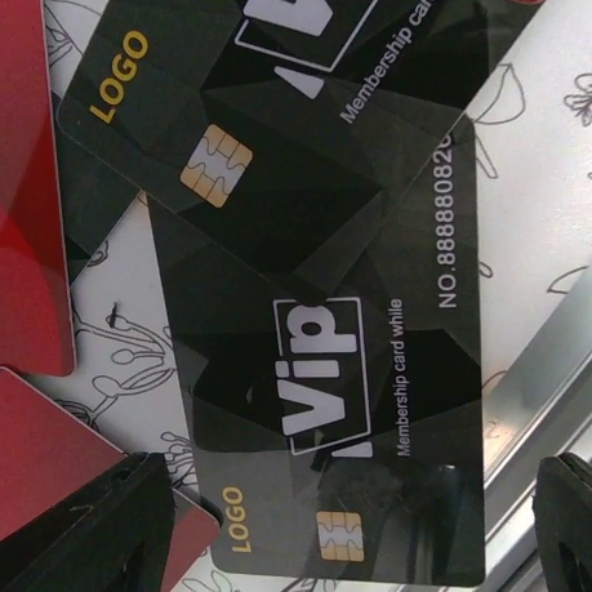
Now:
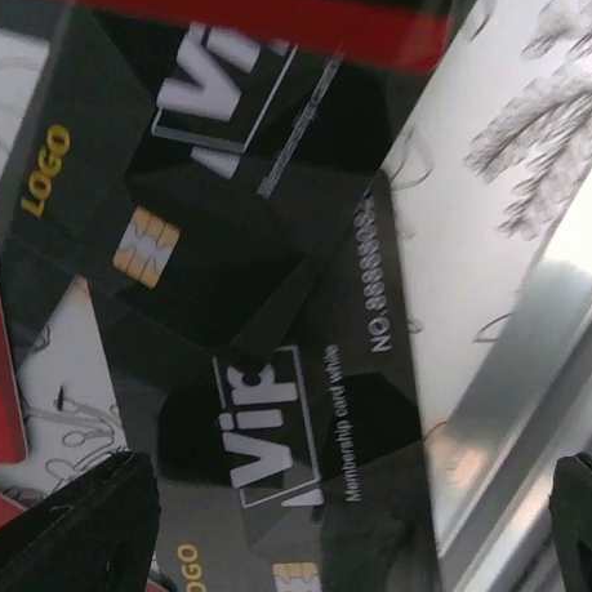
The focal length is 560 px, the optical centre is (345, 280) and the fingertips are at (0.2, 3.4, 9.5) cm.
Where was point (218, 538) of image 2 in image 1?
[264, 484]
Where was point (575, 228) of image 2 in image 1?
out of view
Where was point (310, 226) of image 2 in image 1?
[391, 157]
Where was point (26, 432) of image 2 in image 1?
[76, 347]
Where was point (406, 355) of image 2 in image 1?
[474, 305]
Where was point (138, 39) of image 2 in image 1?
out of view
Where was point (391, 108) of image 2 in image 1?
[492, 38]
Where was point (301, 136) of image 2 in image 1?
[393, 59]
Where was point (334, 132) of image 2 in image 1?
[429, 58]
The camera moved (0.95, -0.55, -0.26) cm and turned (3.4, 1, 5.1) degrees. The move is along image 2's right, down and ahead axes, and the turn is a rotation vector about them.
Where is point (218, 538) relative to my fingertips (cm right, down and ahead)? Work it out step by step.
Match in image 1: (264, 484)
Lens distortion: small
With the camera's turn undone = (264, 484) rotated by (-3.4, -1, -5.1) degrees = (272, 530)
Shift in x = 272 - 218 = 54 px
Pixels from centre = 272 - 345 = -73 px
Depth = (focal length * move right - pixels from centre * move ahead) / shift = (560 * 0.95 - (-73) * (-0.26)) / 54 = (532 - 18.98) / 54 = 513.02 / 54 = 9.5 cm
Right of the camera = (x - centre x) * depth / focal length = (218 - 345) * 9.5 / 560 = -2.2 cm
Down from the camera = (y - centre y) * depth / focal length = (538 - 280) * 9.5 / 560 = 4.4 cm
Offset = (right, down, depth) - fingertips = (-2.2, 4.4, 9.5) - (0.2, 3.4, 9.5) = (-2.4, 1.0, 0.0) cm
Between the fingers? maybe
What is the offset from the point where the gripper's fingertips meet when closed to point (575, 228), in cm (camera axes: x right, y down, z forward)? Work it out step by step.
Match in image 1: out of view, so can't triangulate
Depth by eye: about 10.5 cm
Right of the camera = (x - centre x) * depth / focal length = (575 - 345) * 10.5 / 560 = 4.3 cm
Down from the camera = (y - centre y) * depth / focal length = (228 - 280) * 10.5 / 560 = -1.0 cm
Offset = (right, down, depth) - fingertips = (4.3, -1.0, 10.5) - (0.2, 3.4, 9.5) = (4.1, -4.4, 1.0) cm
Between the fingers? no
